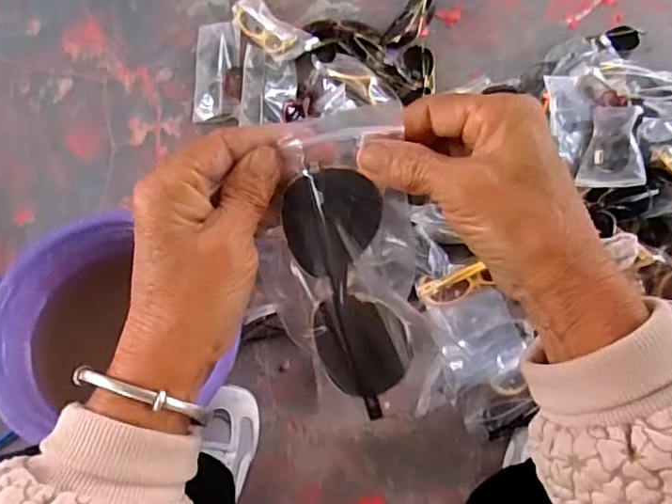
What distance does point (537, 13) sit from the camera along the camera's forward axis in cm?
101.5

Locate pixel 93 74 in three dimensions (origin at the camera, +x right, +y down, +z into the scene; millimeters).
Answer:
(-404, -296, 1000)

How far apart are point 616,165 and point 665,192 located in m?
0.102

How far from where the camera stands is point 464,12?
1.029m

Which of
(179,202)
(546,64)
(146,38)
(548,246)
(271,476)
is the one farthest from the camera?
(146,38)

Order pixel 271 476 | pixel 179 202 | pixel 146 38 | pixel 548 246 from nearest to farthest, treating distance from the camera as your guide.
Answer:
pixel 548 246 < pixel 179 202 < pixel 271 476 < pixel 146 38

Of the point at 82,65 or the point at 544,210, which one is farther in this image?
the point at 82,65

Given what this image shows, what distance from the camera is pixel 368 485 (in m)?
0.718

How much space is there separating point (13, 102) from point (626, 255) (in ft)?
3.135

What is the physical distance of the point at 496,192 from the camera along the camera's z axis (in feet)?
0.786

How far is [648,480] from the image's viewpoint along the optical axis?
219 mm

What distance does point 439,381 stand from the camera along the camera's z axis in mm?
696

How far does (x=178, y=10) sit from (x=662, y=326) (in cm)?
102.2

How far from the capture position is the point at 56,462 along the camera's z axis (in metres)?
0.248

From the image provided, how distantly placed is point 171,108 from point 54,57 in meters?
0.247

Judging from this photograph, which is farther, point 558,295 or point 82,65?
point 82,65

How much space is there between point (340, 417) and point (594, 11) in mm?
799

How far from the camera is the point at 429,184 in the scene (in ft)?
0.839

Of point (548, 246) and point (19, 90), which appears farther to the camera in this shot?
point (19, 90)

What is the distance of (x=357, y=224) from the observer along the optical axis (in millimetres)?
296

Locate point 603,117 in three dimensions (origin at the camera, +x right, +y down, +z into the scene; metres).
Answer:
(0.377, -0.190, 0.823)

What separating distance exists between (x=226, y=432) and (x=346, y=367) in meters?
0.433

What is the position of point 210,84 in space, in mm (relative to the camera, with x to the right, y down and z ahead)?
(-203, -273, 968)
